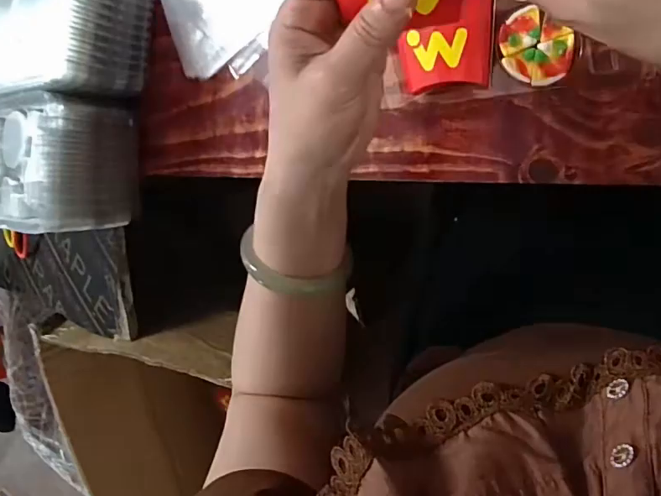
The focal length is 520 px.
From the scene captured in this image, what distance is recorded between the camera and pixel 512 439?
20.9 centimetres

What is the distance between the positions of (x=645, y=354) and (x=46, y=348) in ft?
2.420

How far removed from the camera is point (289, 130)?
0.248 metres

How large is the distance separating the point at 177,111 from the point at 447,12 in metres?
0.340

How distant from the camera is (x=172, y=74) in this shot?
0.490 metres

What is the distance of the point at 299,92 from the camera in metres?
0.234

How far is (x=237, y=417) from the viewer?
34.2 centimetres

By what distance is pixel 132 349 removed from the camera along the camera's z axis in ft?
1.852

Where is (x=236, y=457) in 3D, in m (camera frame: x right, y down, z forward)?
(-0.065, 0.129, 0.298)

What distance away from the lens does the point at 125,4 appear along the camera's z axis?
44.0cm

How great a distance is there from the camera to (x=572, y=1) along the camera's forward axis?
15.5 centimetres

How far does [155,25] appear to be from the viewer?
1.591 ft

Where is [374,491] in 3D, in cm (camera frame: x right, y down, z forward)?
(1.2, 10.2, 20.0)

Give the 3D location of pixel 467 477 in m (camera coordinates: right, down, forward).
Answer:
(0.052, 0.100, 0.200)
